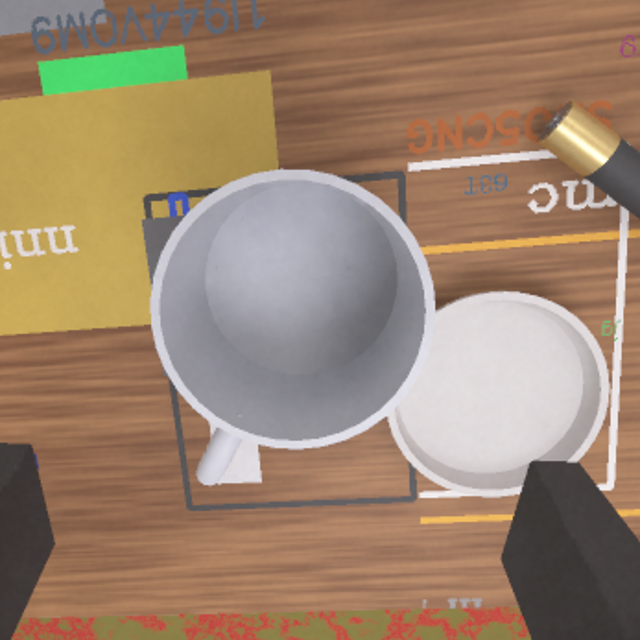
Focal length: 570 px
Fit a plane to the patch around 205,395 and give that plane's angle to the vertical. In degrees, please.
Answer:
about 1°
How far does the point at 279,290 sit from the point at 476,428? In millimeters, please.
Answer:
about 109 mm
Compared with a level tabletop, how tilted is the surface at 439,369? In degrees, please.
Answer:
about 0°
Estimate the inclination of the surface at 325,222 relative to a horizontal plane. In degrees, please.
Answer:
about 0°
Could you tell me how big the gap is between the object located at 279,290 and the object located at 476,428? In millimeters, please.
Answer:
about 6 mm
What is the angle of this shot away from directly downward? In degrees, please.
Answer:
about 12°
